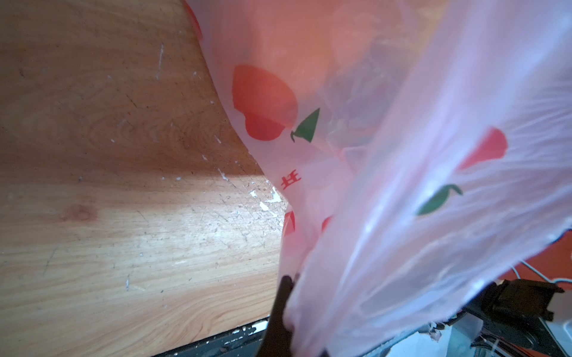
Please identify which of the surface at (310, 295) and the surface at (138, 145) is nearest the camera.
The surface at (310, 295)
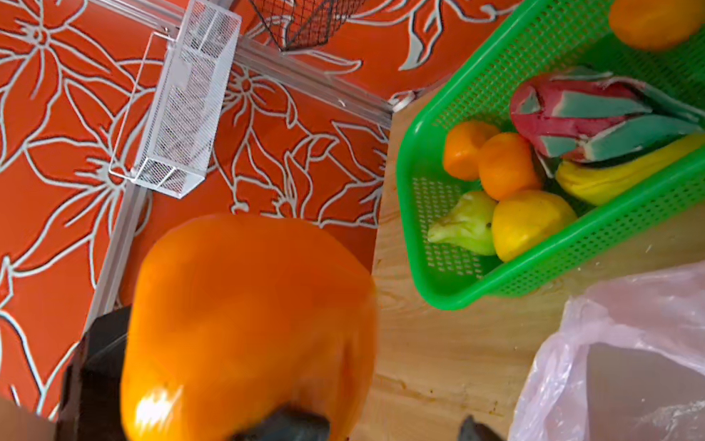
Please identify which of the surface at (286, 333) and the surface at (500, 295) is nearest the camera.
The surface at (286, 333)
